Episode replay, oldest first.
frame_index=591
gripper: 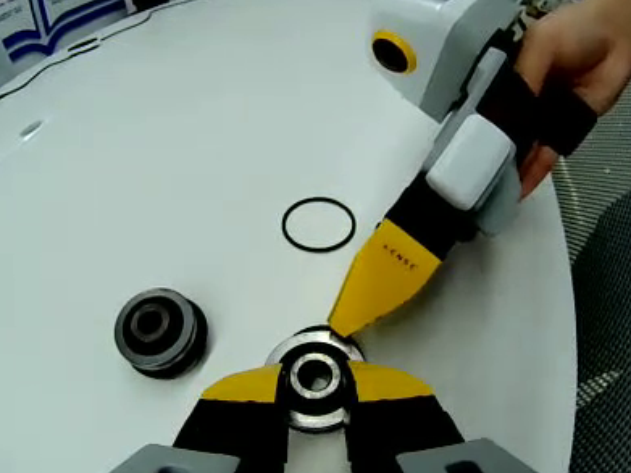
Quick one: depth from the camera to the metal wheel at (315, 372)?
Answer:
about 5.3 in
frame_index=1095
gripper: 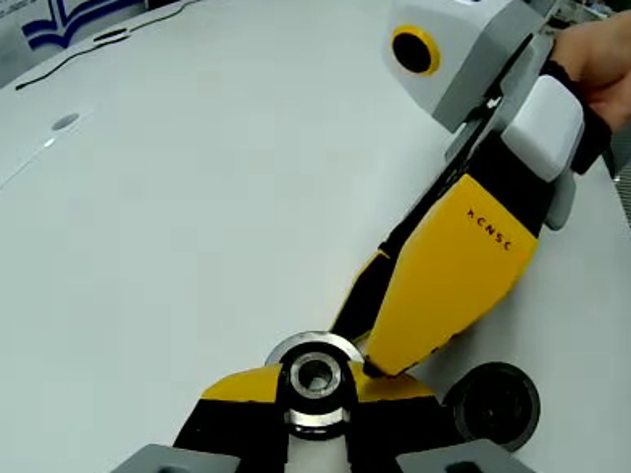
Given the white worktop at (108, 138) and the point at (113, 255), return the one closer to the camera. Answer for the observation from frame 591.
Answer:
the point at (113, 255)
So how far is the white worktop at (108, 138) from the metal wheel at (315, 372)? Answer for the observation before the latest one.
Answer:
about 11.9 in
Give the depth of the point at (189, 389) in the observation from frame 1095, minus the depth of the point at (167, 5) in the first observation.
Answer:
-32.3 in
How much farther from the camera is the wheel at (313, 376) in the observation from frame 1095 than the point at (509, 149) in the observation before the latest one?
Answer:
1.2 in
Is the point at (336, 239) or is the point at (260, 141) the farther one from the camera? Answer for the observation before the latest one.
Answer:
the point at (260, 141)
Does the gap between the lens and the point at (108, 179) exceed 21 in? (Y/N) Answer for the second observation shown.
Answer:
N
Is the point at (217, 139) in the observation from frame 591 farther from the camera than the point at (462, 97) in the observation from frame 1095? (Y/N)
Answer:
Y
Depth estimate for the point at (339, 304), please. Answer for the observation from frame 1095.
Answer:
about 6.7 in
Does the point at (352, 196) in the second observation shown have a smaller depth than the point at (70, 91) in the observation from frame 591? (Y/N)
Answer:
Y
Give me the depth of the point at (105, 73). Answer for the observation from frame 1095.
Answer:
about 17.4 in
